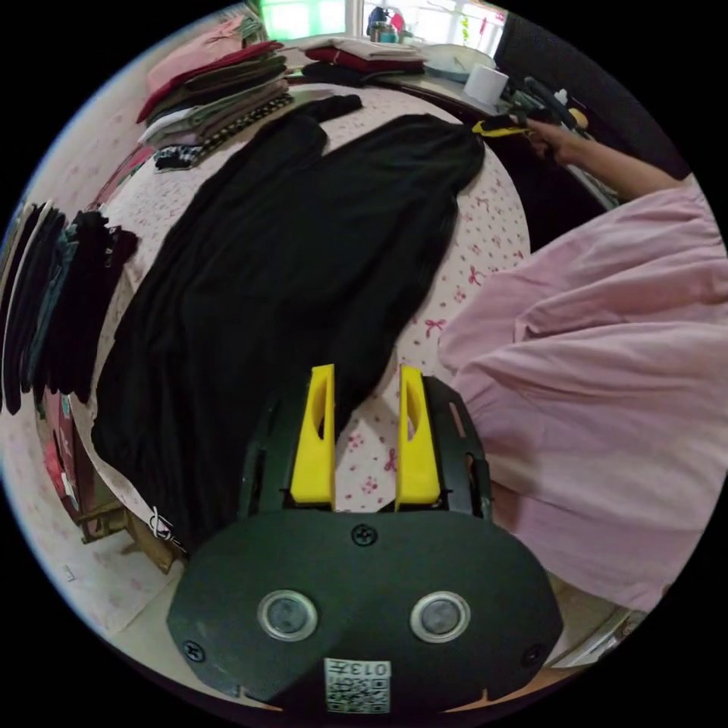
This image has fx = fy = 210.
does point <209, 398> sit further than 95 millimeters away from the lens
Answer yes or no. Yes.
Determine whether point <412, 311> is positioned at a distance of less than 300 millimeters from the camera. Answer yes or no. Yes.
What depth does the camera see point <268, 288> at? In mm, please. 230 millimeters.
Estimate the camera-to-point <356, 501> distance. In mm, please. 227 millimeters.
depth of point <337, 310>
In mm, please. 229 millimeters.
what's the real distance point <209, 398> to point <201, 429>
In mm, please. 44 millimeters.
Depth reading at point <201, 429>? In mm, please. 215 millimeters.
